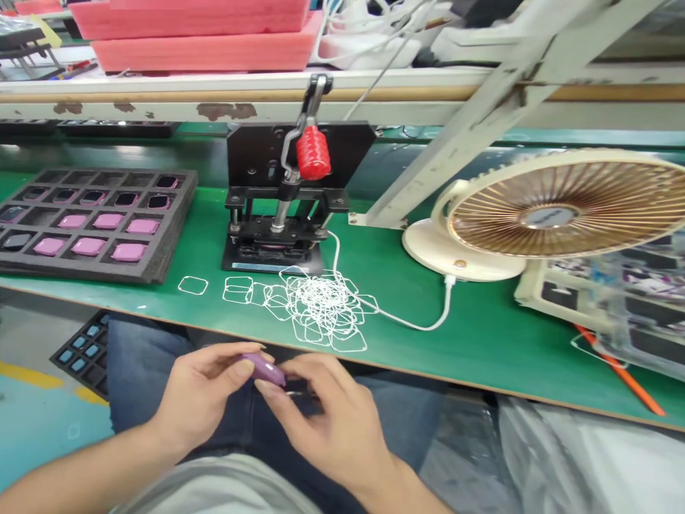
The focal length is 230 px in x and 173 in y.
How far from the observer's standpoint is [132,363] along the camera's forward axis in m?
0.310

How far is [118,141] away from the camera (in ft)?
1.763

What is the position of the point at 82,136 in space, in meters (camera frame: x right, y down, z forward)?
(-0.848, -0.587, 0.477)

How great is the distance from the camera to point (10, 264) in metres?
0.148

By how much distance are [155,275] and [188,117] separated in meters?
0.311

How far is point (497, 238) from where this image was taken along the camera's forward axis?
0.428m

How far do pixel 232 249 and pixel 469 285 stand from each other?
354mm

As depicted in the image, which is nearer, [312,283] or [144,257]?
[144,257]

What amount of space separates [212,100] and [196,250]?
11.54 inches

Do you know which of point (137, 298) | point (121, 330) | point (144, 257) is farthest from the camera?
point (121, 330)

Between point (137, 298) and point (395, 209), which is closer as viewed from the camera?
point (137, 298)

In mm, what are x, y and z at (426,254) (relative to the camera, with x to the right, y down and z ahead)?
(117, -7, 477)

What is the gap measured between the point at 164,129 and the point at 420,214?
0.751 meters

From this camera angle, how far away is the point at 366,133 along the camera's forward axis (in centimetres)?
26.2

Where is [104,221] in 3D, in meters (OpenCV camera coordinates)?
(-0.360, -0.079, 0.246)

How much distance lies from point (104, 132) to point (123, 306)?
2.714 ft

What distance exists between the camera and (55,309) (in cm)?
63.5

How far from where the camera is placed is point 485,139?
35.0 cm

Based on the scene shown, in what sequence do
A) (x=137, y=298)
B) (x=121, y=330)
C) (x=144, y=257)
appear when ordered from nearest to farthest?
(x=144, y=257), (x=137, y=298), (x=121, y=330)

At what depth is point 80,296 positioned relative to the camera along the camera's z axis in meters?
0.223

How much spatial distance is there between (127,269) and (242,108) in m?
0.326

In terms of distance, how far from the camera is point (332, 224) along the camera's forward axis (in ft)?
1.614
